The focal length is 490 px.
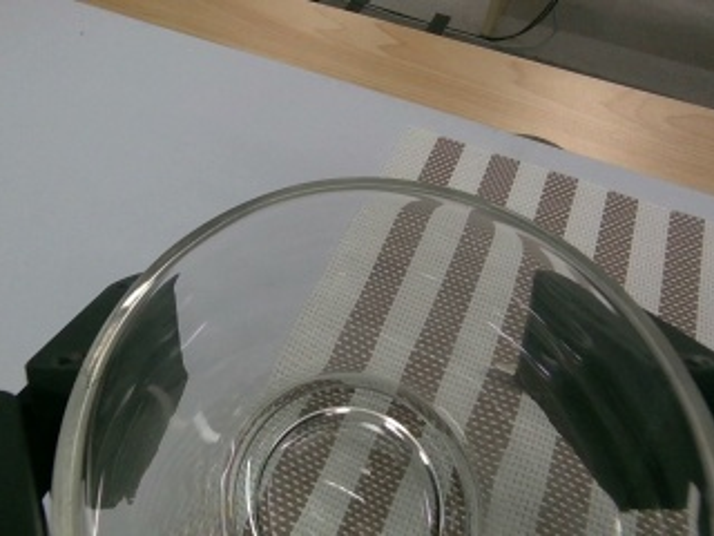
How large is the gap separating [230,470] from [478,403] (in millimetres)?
65

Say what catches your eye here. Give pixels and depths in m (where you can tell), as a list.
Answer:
- clear drinking glass [398, 224]
- brown-and-white striped placemat [643, 244]: 0.182 m

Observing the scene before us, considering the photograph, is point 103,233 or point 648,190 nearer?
point 103,233

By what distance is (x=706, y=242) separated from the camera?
18.4 cm

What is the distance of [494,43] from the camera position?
1339 mm

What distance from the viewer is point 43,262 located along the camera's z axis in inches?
6.34

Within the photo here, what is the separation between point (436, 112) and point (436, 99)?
1.69 inches

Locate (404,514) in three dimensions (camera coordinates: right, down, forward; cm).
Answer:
(1.0, 5.4, 10.7)

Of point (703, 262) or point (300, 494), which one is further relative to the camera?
point (703, 262)

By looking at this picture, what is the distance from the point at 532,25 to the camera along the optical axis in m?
1.356

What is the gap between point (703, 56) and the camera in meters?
1.357

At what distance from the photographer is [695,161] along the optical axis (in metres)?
0.237

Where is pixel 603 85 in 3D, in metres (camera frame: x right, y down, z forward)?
(0.127, -0.095, 0.264)

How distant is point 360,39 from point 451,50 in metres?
0.051

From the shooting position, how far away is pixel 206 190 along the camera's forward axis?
0.183m

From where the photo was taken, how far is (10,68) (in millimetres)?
216

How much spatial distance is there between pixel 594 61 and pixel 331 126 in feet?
4.499

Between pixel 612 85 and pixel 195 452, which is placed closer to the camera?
pixel 195 452
